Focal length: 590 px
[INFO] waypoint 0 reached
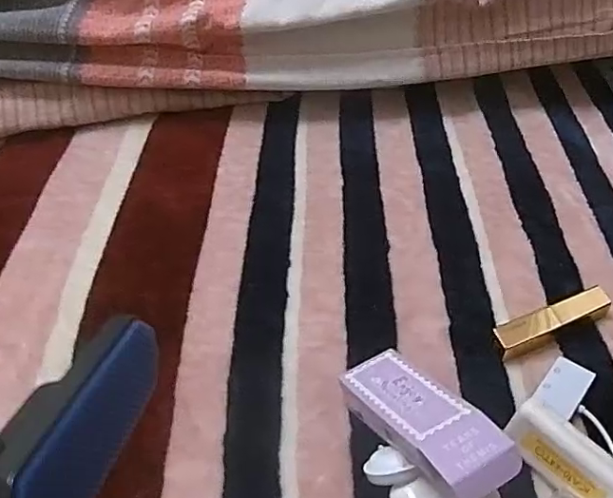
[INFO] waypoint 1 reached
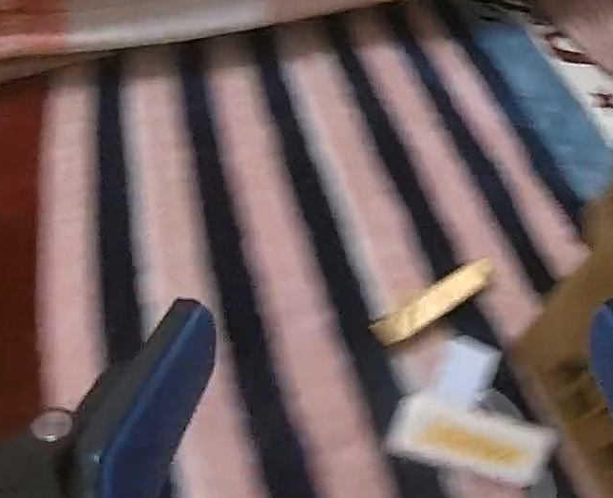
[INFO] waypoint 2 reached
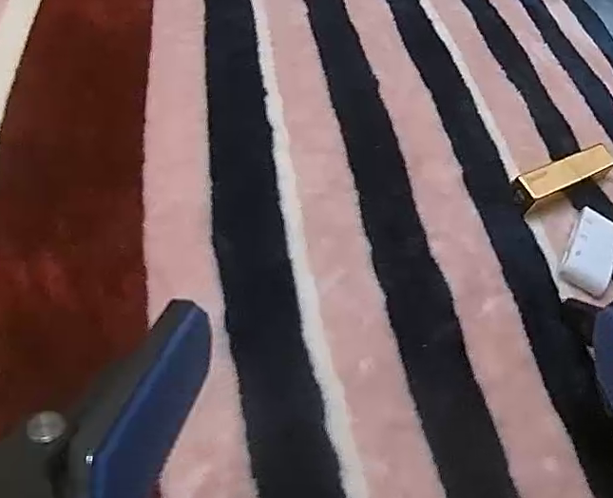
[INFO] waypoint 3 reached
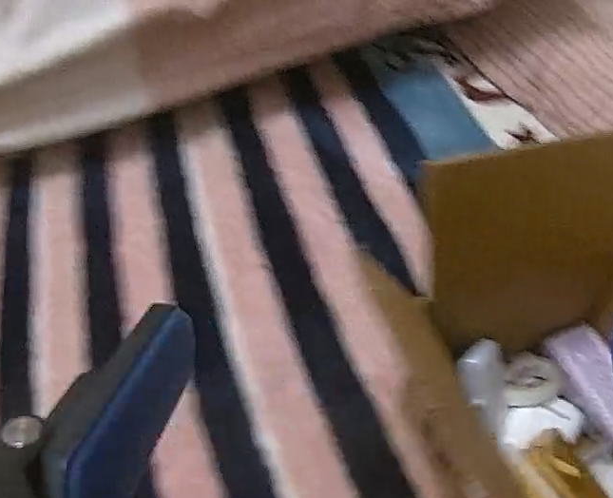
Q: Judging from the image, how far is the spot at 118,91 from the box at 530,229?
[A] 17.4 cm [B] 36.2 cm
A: B
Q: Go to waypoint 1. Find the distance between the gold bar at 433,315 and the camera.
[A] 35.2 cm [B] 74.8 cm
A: A
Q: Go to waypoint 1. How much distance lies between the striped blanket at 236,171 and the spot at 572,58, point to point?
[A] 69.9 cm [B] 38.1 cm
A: B
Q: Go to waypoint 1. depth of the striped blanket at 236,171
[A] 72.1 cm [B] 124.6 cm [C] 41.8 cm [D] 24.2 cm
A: C
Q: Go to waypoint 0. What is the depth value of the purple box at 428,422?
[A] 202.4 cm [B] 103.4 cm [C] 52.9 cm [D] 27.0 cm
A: D
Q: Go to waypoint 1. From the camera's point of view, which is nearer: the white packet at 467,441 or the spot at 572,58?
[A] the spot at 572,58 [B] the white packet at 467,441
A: B
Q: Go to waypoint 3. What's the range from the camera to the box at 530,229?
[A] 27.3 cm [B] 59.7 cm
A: A
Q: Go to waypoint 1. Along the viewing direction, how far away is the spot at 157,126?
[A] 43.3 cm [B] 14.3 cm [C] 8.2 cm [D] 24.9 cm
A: A
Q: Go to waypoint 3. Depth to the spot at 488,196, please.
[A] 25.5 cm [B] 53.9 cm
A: A
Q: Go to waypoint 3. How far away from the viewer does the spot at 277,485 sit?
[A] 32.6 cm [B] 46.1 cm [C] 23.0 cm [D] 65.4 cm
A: A
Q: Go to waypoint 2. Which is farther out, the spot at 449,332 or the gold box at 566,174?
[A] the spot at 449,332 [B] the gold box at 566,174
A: B
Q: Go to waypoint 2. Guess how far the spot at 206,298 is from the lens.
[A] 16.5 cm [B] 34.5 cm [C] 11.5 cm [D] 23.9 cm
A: D
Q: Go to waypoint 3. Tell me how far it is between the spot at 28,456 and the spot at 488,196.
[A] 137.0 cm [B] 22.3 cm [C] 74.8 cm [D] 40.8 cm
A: B
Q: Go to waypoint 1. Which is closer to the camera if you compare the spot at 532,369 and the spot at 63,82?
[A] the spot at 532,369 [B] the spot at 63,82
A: A
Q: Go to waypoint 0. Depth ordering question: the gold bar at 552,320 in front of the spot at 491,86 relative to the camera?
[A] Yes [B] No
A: A
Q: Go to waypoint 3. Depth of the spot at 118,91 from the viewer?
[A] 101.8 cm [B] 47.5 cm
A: B
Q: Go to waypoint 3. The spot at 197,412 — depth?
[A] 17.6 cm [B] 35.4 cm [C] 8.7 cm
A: B
